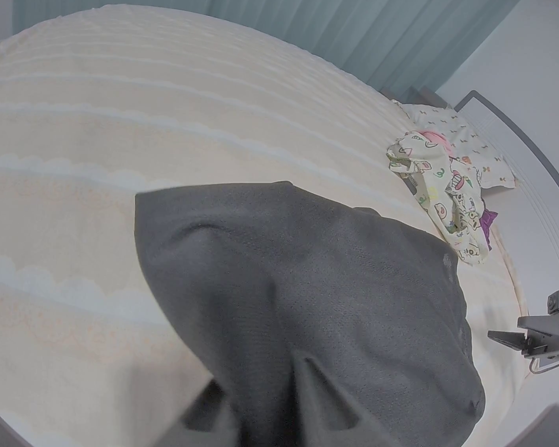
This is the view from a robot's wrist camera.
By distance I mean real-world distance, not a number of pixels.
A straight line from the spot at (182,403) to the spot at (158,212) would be 104 mm long.
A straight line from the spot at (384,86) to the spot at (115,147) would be 1788 mm long.
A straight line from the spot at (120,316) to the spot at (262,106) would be 264 mm long.
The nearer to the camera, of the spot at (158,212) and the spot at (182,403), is the spot at (182,403).
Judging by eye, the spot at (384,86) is 1313 mm from the camera.
